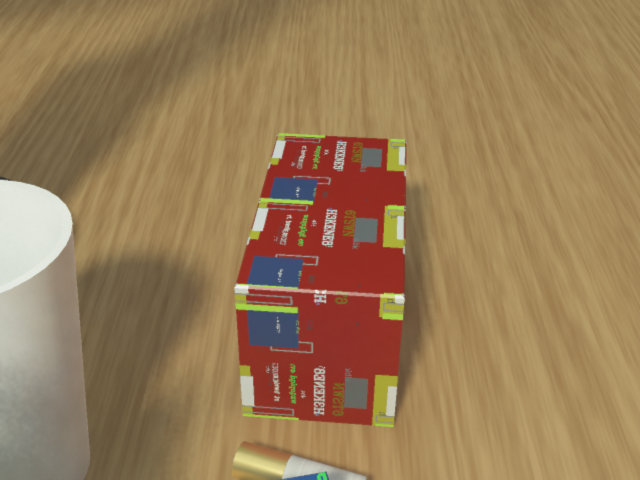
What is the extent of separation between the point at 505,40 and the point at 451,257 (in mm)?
311

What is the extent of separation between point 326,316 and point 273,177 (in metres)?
0.085

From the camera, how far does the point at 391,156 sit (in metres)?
0.388

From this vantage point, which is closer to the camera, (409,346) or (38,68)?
(409,346)

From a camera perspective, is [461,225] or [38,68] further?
[38,68]

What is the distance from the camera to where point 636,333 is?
1.290 ft

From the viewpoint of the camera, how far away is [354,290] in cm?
30.7

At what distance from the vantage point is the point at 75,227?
1.512ft

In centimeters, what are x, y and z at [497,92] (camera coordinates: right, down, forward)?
(12.9, -10.7, 60.6)

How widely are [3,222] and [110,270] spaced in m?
0.135

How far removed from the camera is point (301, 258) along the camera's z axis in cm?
32.2

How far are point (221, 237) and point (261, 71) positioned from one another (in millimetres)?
218

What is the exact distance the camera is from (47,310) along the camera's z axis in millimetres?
259

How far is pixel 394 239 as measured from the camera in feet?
1.094

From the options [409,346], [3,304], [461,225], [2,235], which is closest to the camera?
[3,304]

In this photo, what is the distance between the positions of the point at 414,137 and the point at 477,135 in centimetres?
4.2

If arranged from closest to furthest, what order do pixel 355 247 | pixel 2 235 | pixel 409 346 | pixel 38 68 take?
1. pixel 2 235
2. pixel 355 247
3. pixel 409 346
4. pixel 38 68

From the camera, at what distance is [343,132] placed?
55.4 cm

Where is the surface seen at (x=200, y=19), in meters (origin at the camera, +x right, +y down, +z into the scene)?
(-0.103, -0.190, 0.719)

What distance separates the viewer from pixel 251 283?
31.0cm

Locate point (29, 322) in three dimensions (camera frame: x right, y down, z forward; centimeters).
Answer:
(-8.8, 2.5, 25.5)

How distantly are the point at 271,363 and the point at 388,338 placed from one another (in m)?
0.048
